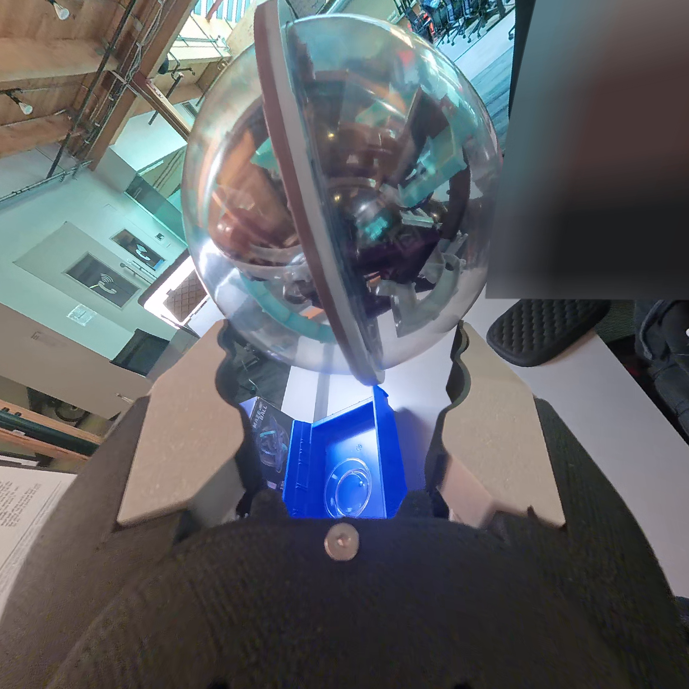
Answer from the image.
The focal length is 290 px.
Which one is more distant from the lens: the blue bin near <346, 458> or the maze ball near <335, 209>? the blue bin
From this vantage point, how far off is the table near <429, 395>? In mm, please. 583 millimeters
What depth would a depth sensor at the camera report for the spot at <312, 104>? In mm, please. 86 millimeters
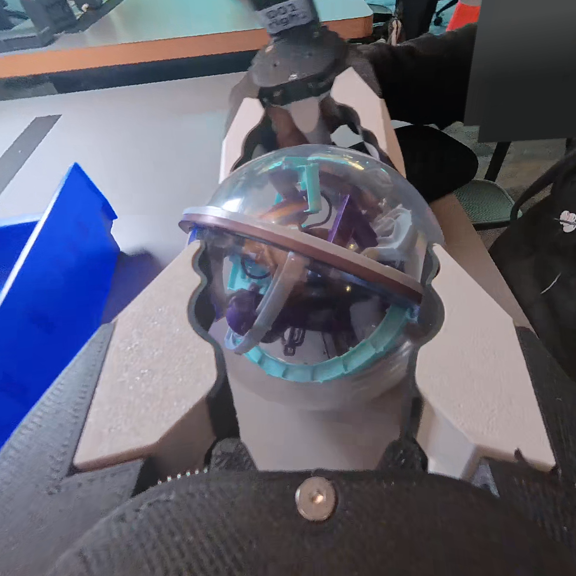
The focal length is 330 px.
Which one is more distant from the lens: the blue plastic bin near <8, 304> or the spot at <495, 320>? the blue plastic bin near <8, 304>
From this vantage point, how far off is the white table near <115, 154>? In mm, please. 496 millimeters
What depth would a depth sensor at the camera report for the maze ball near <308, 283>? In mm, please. 127 millimeters
